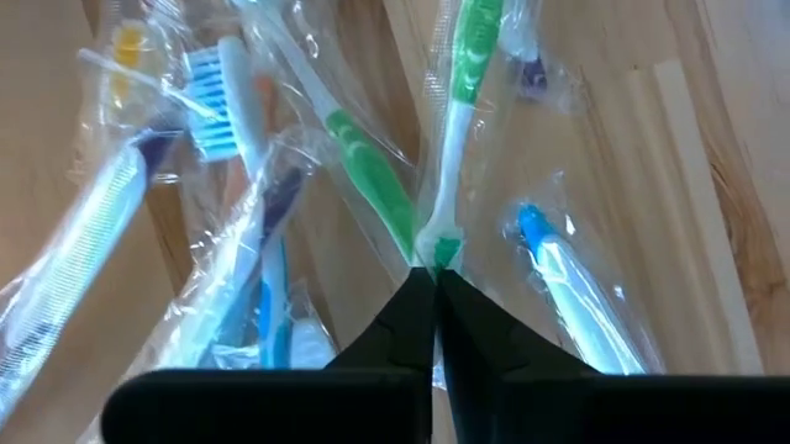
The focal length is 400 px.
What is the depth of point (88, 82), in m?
0.12
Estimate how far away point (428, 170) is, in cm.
12.0
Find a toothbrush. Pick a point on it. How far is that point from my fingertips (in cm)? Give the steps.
Where the fingertips would meet: at (434, 295), depth ≈ 11.0 cm
Toothbrush: at (596, 331), depth ≈ 11.8 cm
Forward = object depth − fingertip depth = 11.8 − 11.0 = 0.8 cm
Right of the fingertips ≈ 4.9 cm
Down from the fingertips ≈ 1.2 cm
Total distance = √(forward² + right² + down²) = √(0.8² + 4.9² + 1.2²) = 5.1 cm
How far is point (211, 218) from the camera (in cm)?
11.3
